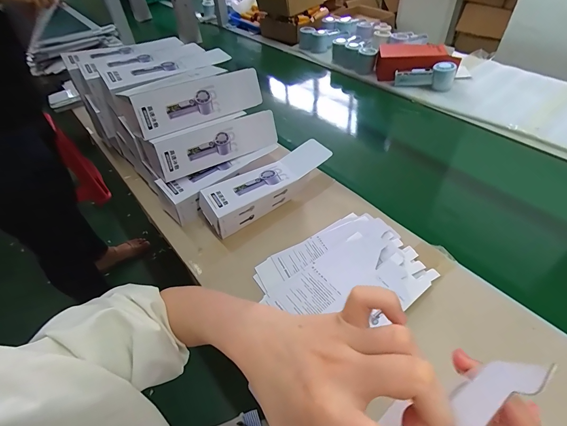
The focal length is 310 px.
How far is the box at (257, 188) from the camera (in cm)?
58.7
